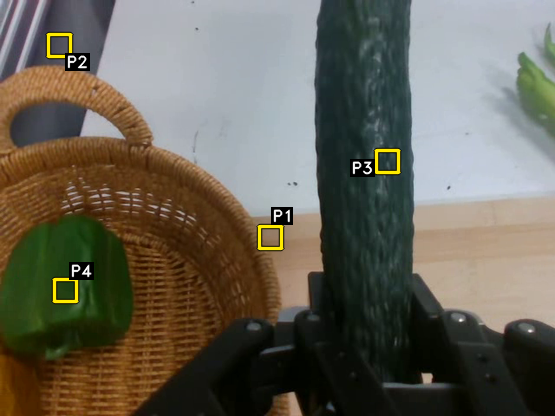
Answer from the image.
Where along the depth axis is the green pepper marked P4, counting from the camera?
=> about 0.301 m
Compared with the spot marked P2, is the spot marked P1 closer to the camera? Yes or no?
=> yes
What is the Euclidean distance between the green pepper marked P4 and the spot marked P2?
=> about 0.610 m
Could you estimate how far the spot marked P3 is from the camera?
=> about 0.146 m
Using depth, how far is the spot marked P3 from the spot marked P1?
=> about 0.250 m
